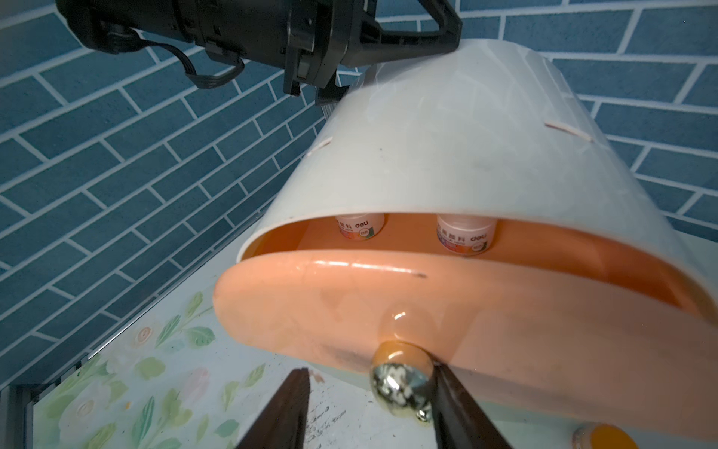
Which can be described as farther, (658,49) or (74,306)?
(74,306)

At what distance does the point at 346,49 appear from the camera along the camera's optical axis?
0.508 ft

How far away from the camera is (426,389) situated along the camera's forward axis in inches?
3.16

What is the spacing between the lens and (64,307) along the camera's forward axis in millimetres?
402

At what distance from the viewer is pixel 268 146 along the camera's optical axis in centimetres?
55.6

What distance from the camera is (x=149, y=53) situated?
36.1cm

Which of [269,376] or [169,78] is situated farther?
[169,78]

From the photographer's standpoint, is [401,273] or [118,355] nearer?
[401,273]

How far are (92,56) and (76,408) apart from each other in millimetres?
438

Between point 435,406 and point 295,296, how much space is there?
0.195ft

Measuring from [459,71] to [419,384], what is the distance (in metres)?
0.16

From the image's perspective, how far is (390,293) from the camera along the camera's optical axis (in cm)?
7.3

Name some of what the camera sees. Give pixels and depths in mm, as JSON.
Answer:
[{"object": "knob", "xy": [402, 382], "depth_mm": 79}]

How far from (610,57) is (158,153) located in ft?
2.09

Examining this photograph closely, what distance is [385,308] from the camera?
0.08 m

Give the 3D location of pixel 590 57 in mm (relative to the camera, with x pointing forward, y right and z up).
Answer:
(304, 276, 198)

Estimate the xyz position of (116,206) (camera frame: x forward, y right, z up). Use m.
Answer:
(0.401, -0.392, 0.040)

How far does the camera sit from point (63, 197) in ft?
1.16
